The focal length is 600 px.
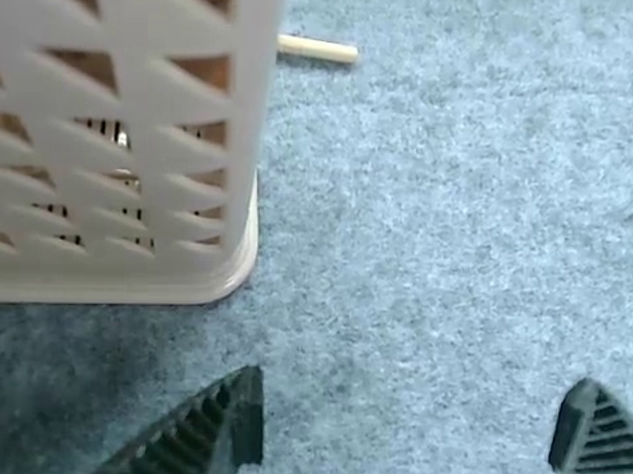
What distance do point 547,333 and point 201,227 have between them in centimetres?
11.5

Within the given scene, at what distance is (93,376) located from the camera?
0.523ft

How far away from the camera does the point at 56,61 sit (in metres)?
0.08

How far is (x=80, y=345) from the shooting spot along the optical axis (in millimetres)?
162

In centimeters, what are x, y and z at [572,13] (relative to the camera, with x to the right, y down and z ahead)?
(10.1, -8.8, 24.3)

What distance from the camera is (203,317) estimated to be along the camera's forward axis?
6.72 inches

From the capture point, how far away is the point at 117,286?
6.48 inches

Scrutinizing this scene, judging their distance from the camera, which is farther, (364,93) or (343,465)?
(364,93)

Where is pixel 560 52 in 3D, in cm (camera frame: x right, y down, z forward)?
(9.3, -7.0, 23.4)

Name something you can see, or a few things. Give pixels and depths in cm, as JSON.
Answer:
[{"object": "basket", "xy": [71, 128], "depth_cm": 9.8}]

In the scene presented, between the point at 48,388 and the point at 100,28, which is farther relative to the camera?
the point at 48,388

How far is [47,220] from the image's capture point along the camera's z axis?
5.05 inches

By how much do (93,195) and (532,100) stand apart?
166 millimetres

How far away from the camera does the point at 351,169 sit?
19.8 centimetres

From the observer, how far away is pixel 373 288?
0.18 metres

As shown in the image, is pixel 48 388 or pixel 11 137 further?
pixel 48 388

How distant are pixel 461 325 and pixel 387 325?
0.077ft
